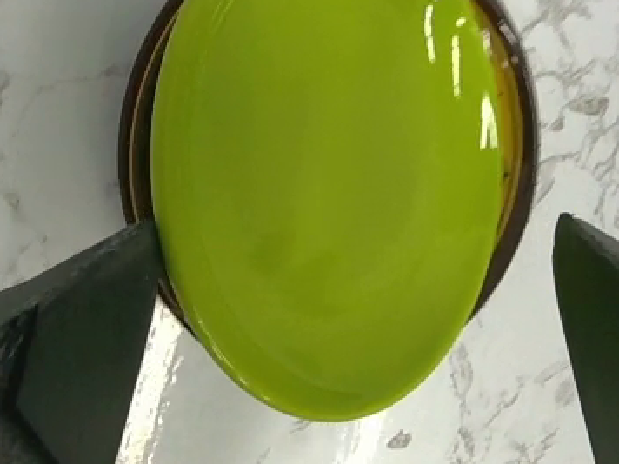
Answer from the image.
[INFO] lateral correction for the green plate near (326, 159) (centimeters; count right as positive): -0.8
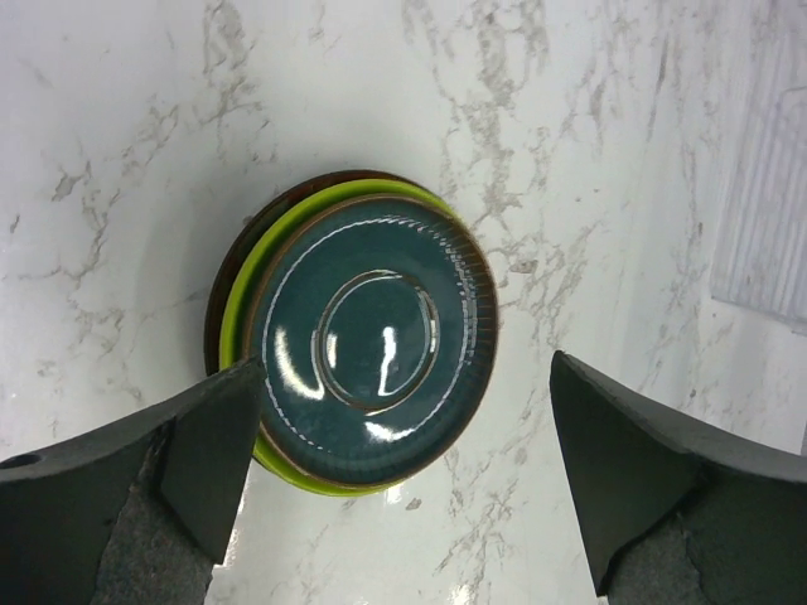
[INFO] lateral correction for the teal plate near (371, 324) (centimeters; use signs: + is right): -1.7
